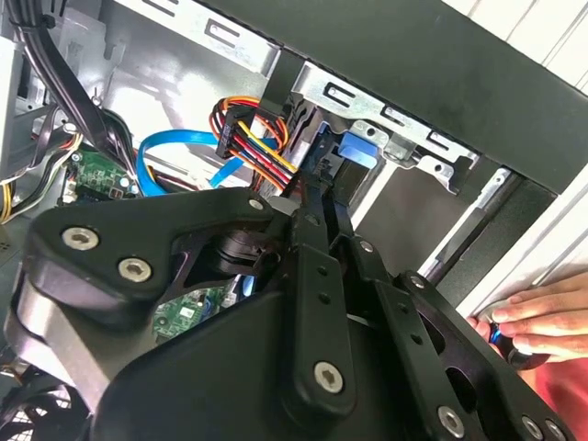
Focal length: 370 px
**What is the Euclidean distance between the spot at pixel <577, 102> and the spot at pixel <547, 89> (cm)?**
1.4 centimeters

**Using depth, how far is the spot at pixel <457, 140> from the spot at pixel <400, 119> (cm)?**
2.4 centimeters

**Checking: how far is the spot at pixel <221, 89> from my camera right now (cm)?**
29.6 centimeters

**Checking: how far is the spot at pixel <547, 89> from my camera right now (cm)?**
13.4 centimeters

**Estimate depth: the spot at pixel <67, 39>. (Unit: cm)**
22.2 centimeters

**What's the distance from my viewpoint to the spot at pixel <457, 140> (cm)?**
14.3 centimeters

